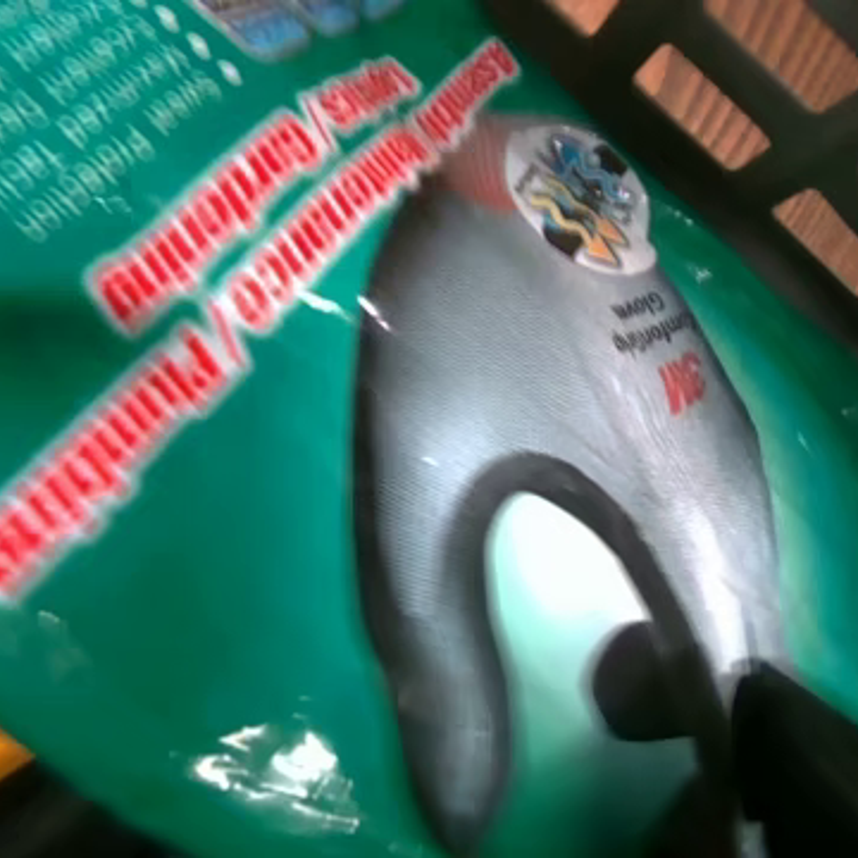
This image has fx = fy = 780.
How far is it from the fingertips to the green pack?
4 cm
